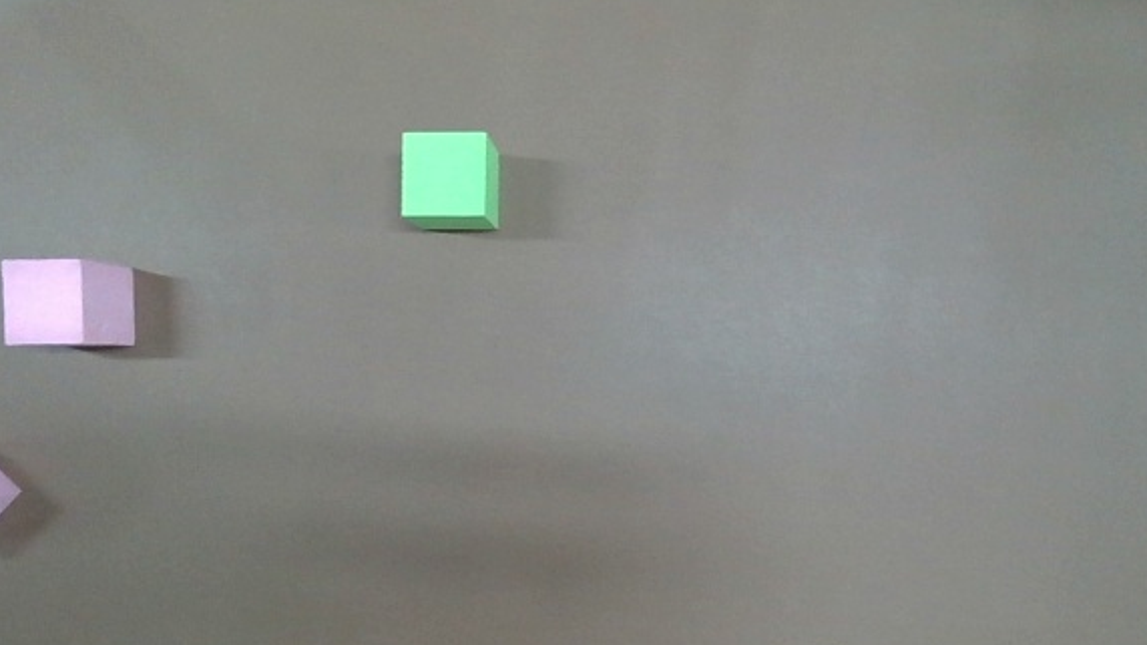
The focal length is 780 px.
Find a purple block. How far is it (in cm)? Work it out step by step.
Location: (57, 300)
Edge pixels: (68, 260), (68, 344)
Size in the image = 344 - 260 = 84 px
Actual size ≈ 6.2 cm
Depth = focal length × actual size / size in the image = 780 × 6.2 / 84 = 57.6 cm
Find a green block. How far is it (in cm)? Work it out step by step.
Location: (450, 167)
Edge pixels: (450, 133), (450, 230)
Size in the image = 230 - 133 = 97 px
Actual size ≈ 6.9 cm
Depth = focal length × actual size / size in the image = 780 × 6.9 / 97 = 55.5 cm
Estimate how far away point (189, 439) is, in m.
0.63
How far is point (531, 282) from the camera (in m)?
0.62
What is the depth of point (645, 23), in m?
0.61
